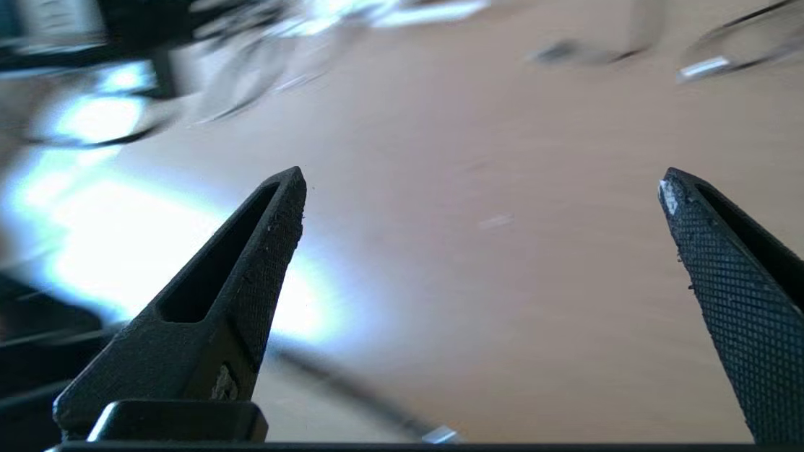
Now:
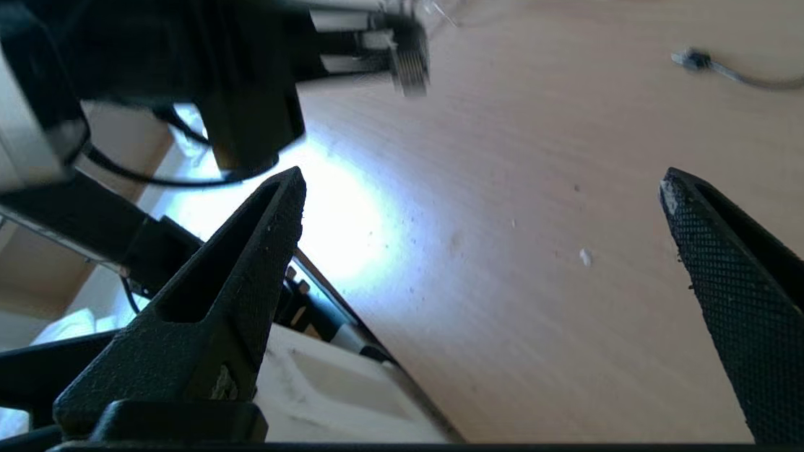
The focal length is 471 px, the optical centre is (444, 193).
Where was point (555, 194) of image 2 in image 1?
[461, 176]
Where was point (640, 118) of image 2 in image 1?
[521, 101]
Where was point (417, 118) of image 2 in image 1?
[321, 142]
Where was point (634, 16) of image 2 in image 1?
[503, 26]
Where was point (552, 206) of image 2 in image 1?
[460, 186]
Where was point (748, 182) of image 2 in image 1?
[613, 131]
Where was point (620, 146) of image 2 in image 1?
[509, 125]
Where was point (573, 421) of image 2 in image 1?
[509, 362]
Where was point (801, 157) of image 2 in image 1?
[647, 105]
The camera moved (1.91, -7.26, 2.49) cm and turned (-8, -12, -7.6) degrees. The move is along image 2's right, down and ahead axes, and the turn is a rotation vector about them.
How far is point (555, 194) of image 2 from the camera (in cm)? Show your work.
Match in image 1: (461, 176)
Lens distortion: small
Corrected for the turn = (461, 176) rotated by (8, 12, 7.6) degrees = (570, 117)
Parallax in y = 117 - 194 = -77 px
Pixels from centre = 117 - 193 = -76 px
Depth = (focal length * move down - pixels from centre * move ahead) / parallax = (471 * (-7.26) - (-76) * 2.49) / (-77) = (-3419.46 - (-189.24)) / (-77) = -3230.22 / (-77) = 42.0 cm
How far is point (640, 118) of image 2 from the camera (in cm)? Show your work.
Match in image 1: (521, 101)
Lens distortion: small
Corrected for the turn = (521, 101) rotated by (8, 12, 7.6) degrees = (650, 41)
Parallax in y = 41 - 118 = -77 px
Pixels from centre = 41 - 193 = -152 px
Depth = (focal length * move down - pixels from centre * move ahead) / parallax = (471 * (-7.26) - (-152) * 2.49) / (-77) = (-3419.46 - (-378.48)) / (-77) = -3040.98 / (-77) = 39.5 cm
